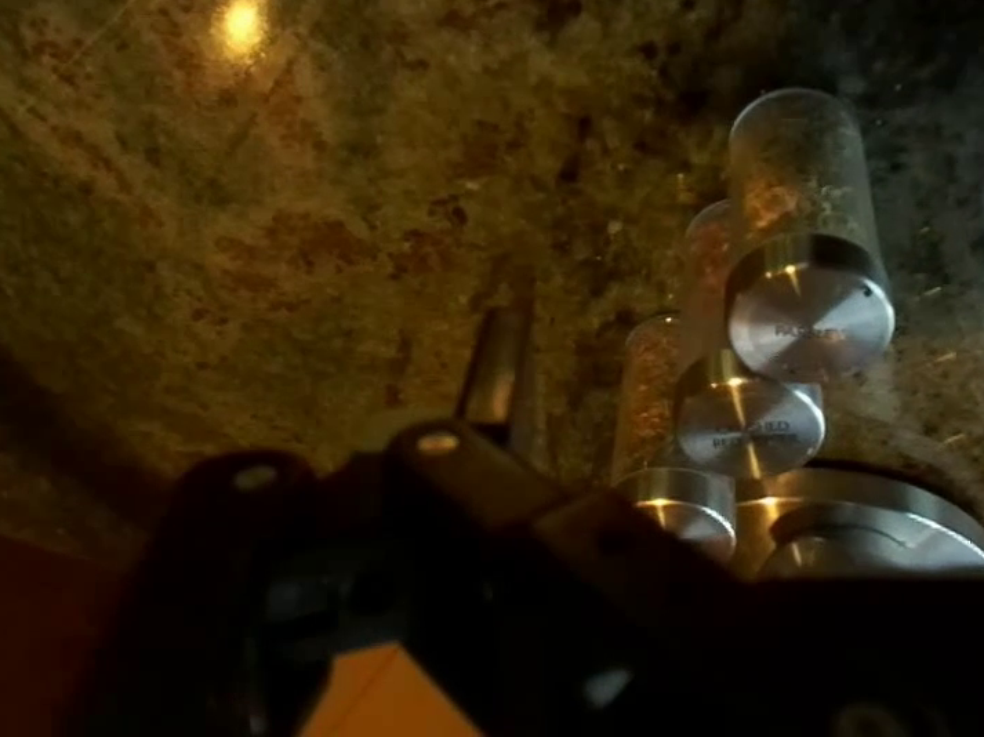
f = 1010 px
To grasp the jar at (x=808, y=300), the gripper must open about 0.039 m.
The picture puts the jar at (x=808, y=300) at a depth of 0.261 m.
